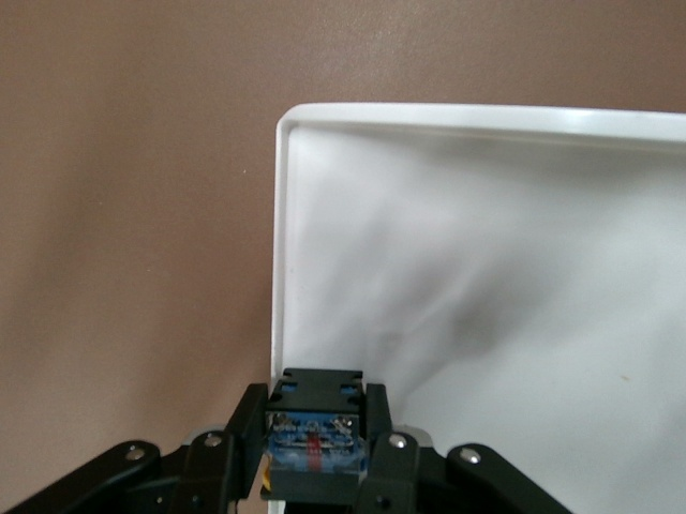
Query: Is the spot at (422, 439) farther from the camera than the spot at (415, 351), or is it the other way around?
Result: spot at (415, 351)
Query: Is the spot at (471, 170) farther from the camera than the spot at (272, 82), or is it the other way around?
Result: spot at (272, 82)
Query: Is the spot at (562, 212) farther from the camera than the spot at (258, 38), or is it the other way around?
Result: spot at (258, 38)
Query: Can you estimate how far the spot at (422, 439) is from the spot at (562, 212)? Measure in centimetres. Number only.
Result: 10.8
Query: how far between the spot at (415, 351) and the spot at (258, 38)
Measure in centimetres. Number only.
Result: 17.1
Query: So how far away from us is the spot at (106, 253) in this picture? Measure in centimetres. Number only.
Result: 24.6
